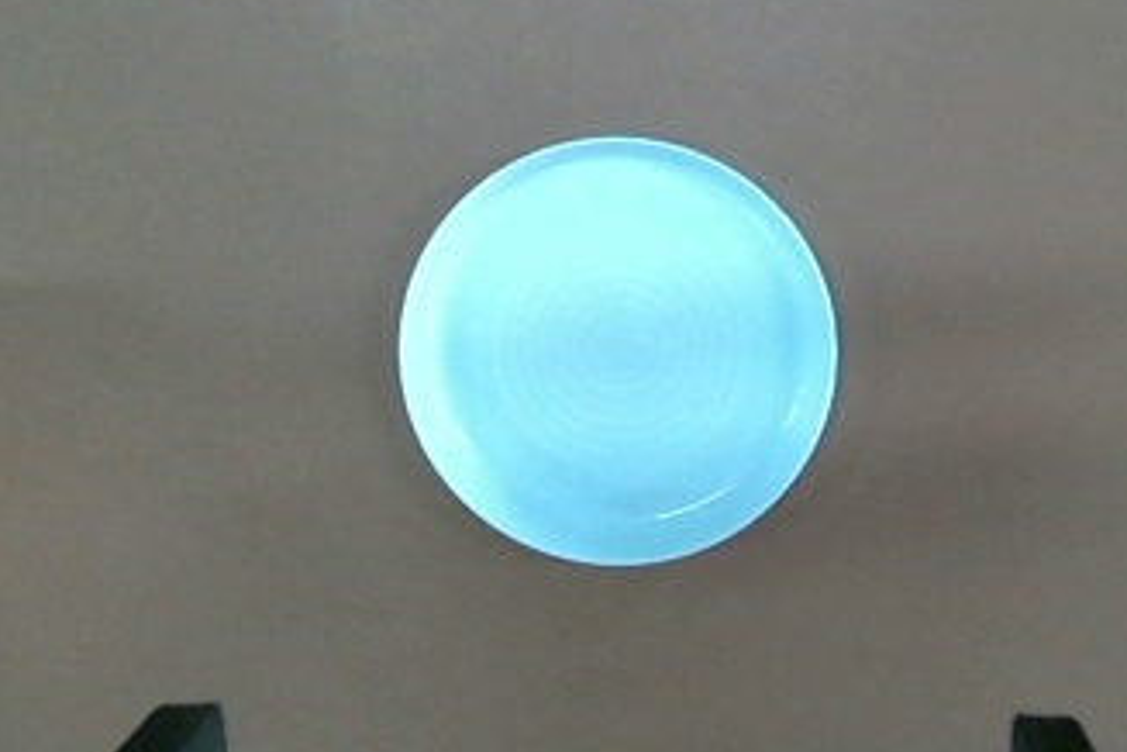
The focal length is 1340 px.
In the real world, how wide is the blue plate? I'd say 18.4 cm.
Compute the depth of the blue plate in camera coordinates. About 58.0 cm.
